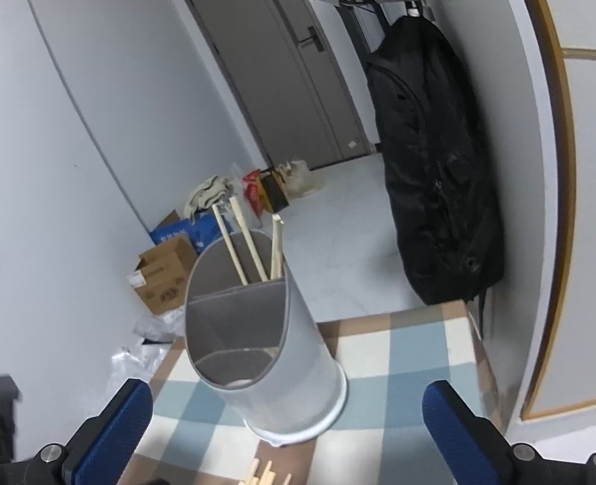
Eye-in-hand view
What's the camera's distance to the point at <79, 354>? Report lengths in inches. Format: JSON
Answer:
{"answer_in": 35.7}
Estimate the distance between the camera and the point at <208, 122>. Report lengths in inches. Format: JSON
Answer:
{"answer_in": 82.6}
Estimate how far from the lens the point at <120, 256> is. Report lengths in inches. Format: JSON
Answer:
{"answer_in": 47.7}
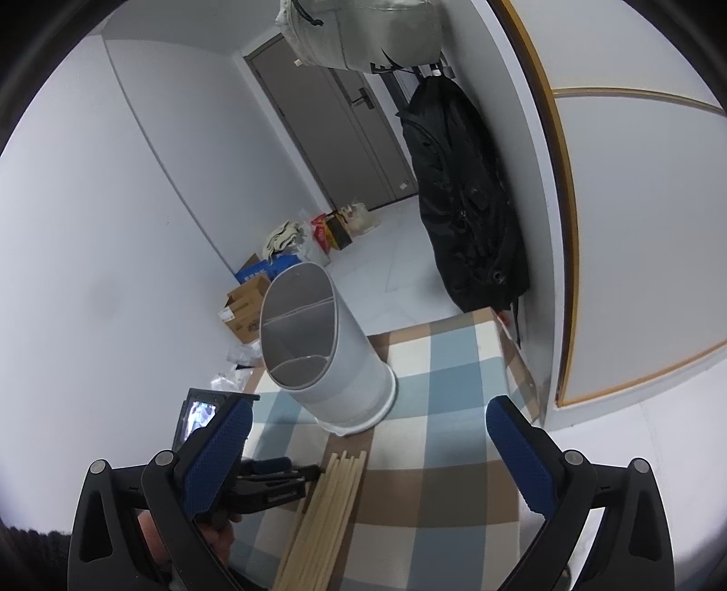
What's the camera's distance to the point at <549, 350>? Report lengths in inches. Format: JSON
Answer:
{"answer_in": 15.6}
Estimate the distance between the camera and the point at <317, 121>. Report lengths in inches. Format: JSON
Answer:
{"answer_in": 77.9}
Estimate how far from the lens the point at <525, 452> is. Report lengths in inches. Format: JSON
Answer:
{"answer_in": 2.9}
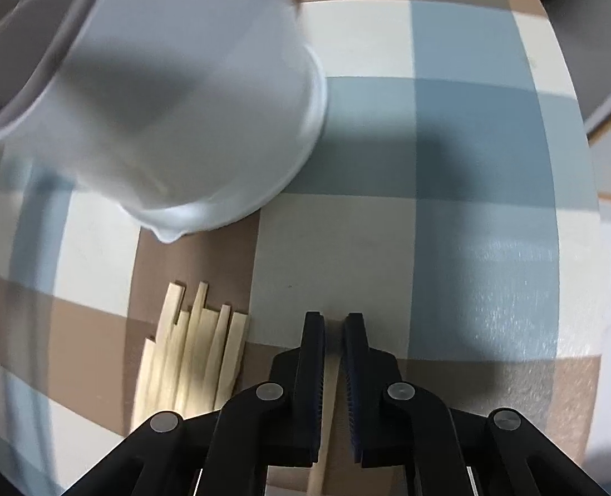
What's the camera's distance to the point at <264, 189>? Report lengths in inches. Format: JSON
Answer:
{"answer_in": 4.7}
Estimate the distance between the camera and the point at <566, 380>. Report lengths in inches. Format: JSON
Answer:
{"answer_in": 3.7}
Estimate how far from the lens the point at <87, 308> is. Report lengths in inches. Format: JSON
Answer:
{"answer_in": 5.8}
